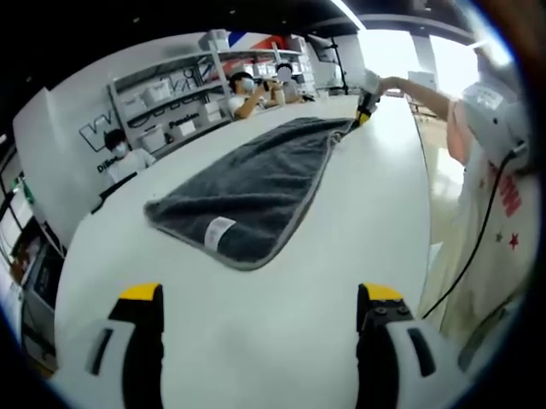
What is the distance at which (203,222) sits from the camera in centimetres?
26.1

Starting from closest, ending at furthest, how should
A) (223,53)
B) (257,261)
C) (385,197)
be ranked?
(257,261) → (385,197) → (223,53)

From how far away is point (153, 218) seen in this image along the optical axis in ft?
1.05

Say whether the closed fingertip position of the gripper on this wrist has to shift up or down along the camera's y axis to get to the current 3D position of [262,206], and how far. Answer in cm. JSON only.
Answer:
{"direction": "up", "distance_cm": 4.7}

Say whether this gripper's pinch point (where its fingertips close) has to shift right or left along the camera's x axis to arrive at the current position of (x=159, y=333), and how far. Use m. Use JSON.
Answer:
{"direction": "left", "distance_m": 0.051}

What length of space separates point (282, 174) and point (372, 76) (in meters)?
0.44

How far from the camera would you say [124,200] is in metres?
0.55

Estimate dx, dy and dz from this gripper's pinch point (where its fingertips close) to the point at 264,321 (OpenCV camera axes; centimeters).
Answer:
(0.0, 5.6, 1.4)

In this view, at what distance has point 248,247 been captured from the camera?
0.21 metres

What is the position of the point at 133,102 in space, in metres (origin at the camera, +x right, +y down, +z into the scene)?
(-1.667, -1.267, 1.489)

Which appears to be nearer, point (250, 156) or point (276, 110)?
point (250, 156)

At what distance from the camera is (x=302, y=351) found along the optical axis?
0.11 m

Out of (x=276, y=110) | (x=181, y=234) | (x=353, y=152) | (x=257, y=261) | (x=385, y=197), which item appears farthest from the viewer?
(x=276, y=110)

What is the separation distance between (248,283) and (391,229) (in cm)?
17.7

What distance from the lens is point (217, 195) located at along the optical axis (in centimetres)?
31.7

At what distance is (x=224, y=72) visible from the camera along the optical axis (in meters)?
3.00

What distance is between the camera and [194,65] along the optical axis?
7.914ft

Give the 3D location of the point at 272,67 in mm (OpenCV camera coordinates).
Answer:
(108, -3011, 3116)

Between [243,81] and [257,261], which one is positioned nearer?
[257,261]

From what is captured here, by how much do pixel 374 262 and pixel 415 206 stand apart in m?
0.12

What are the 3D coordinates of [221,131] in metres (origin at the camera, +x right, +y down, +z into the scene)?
(-0.291, -0.458, 1.040)

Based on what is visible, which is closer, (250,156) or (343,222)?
(343,222)

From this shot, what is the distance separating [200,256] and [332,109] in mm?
972

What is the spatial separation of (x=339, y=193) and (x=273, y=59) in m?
4.64

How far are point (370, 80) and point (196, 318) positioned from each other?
66.1cm

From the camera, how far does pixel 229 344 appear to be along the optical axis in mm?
123

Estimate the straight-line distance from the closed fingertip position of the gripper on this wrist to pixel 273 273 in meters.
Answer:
0.06
